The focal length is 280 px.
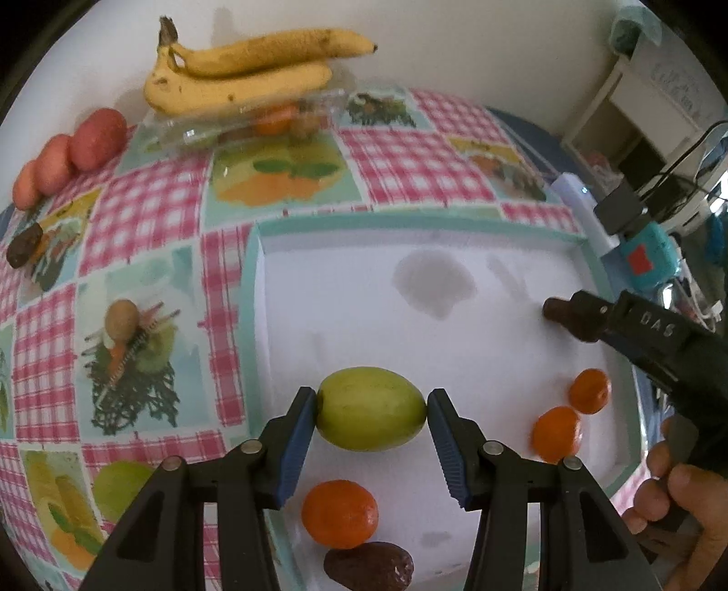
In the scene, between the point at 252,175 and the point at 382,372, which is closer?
the point at 382,372

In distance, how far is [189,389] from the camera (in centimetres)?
13.2

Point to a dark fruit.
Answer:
(25, 244)

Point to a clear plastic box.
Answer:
[237, 125]

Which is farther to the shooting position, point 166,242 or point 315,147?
point 315,147

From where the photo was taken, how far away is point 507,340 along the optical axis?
17.8 centimetres

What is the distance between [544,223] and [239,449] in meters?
0.299

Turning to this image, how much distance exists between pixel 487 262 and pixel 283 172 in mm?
173

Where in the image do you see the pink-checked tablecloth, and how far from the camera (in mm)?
(150, 209), 158 mm

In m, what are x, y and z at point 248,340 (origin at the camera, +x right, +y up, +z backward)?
(-0.056, -0.010, -0.122)

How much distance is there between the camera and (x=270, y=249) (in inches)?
6.19

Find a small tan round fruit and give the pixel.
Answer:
(122, 317)

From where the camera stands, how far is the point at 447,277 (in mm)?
184

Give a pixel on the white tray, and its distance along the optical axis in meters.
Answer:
[346, 296], 0.165 meters

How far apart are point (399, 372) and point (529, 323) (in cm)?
11.2

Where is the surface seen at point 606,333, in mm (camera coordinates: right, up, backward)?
(169, -9, -146)

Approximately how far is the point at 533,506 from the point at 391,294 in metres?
0.187

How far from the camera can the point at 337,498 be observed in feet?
0.345

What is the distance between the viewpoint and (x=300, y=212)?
0.177 meters

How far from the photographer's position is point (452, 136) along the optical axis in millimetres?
268

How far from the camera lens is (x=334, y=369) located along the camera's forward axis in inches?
5.88

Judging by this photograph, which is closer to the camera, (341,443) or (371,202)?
(341,443)
